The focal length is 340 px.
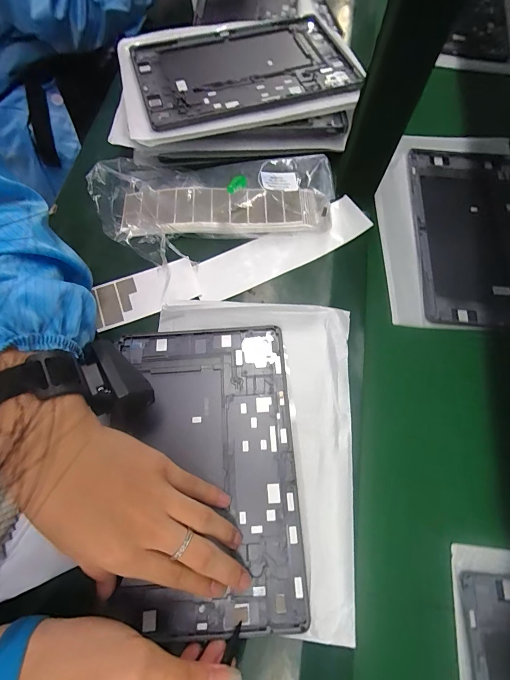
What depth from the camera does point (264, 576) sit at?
0.896ft

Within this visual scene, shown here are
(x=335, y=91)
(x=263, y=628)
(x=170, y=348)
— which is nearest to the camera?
(x=263, y=628)

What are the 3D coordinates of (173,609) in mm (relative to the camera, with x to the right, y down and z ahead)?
(-65, 215, 268)

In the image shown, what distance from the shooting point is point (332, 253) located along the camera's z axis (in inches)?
15.30

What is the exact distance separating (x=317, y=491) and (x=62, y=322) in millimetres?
251

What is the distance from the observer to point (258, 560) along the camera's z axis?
0.277m

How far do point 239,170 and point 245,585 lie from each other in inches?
15.69

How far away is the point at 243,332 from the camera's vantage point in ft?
1.133

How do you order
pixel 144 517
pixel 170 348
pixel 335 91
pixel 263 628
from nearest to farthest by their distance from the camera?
1. pixel 144 517
2. pixel 263 628
3. pixel 170 348
4. pixel 335 91

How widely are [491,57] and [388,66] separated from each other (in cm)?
49.0

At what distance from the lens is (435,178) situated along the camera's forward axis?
1.514 ft

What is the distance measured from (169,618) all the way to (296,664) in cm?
10.3

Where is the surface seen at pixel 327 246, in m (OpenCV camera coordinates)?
(0.084, -0.108, 0.389)

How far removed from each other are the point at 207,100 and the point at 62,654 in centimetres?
51.6

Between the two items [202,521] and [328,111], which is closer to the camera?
[202,521]

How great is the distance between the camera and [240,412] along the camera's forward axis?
31.9 cm

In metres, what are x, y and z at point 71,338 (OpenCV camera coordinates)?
(-0.140, -0.001, 0.256)

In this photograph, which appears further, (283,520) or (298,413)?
(298,413)

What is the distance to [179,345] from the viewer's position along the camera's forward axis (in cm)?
34.2

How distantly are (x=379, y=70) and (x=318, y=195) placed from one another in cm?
12.0

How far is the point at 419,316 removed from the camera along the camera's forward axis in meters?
0.368

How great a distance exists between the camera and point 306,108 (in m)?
0.394

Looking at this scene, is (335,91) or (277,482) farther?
(335,91)
